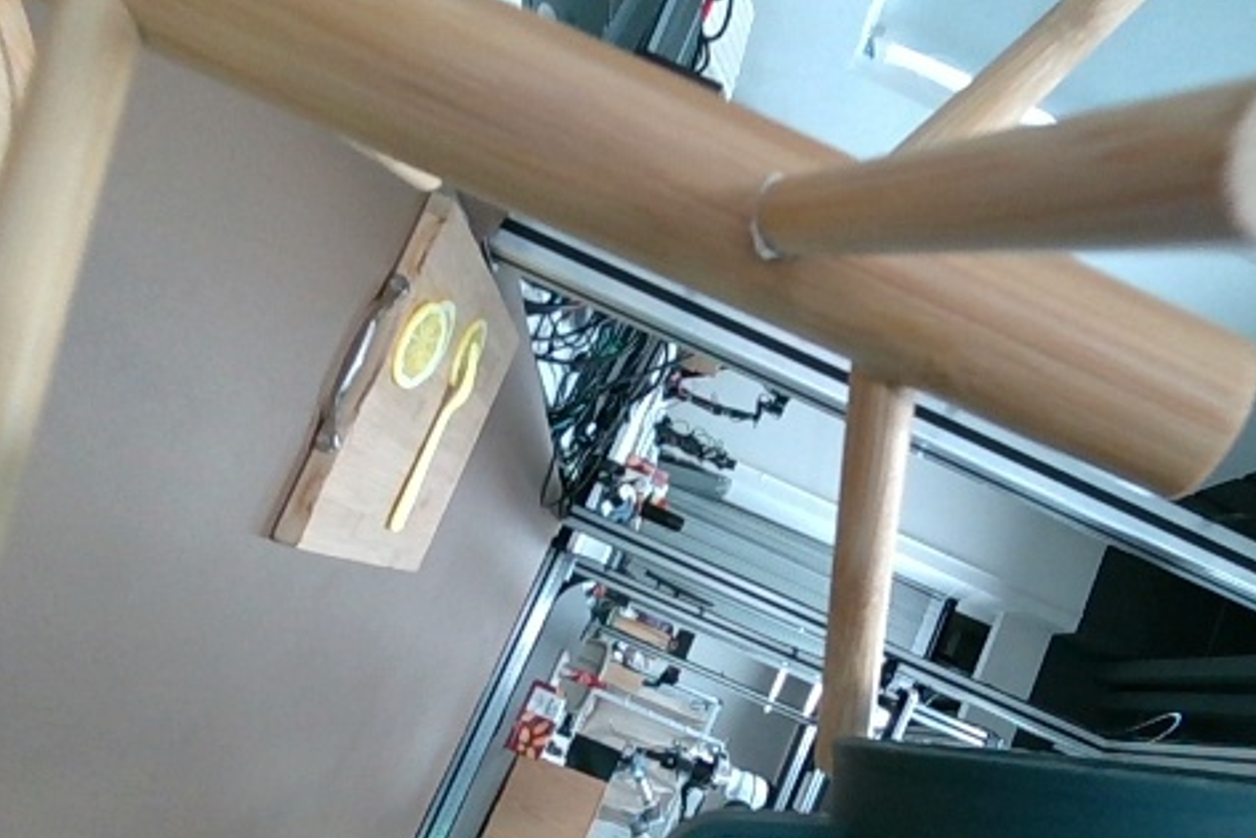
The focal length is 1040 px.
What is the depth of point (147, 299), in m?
0.403
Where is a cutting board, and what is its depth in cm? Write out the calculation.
Location: (344, 488)
Endpoints: (341, 557), (478, 245)
Size in pixels = √((478 - 341)² + (557 - 245)²) = 341 px
Physical size ≈ 23.8 cm
Distance from the camera = focal length · physical size / size in pixels = 1040 · 23.8 / 341 = 72.6 cm
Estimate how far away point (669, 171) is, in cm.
12.5
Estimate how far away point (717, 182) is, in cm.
12.6
